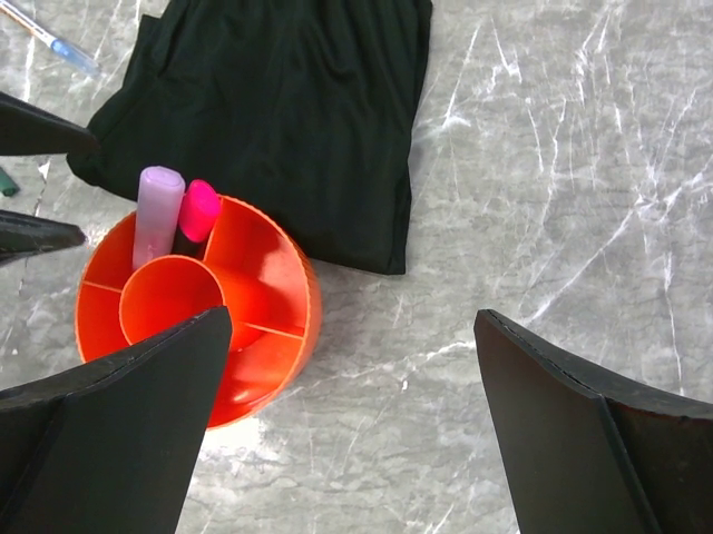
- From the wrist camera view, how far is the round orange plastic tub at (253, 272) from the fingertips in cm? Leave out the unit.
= 21.1
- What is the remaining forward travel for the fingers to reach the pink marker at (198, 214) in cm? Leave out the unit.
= 10.7
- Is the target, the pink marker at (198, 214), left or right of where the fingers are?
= left
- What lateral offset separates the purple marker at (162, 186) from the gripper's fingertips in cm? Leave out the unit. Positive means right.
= -10.9
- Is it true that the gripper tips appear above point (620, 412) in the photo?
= yes
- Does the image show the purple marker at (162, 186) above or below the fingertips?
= above
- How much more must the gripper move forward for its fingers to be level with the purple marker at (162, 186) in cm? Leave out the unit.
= 10.7
